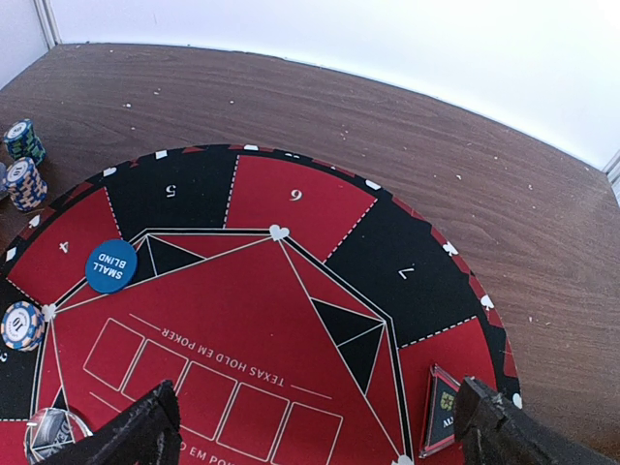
What's the camera depth reading for the blue button disc near x=112, y=262? Reply in plain English.
It's 23 centimeters away.
how far is the blue button disc near x=112, y=262 off the gripper centerline, left or right? Reply in plain English.
Looks like 17 centimeters to the left.
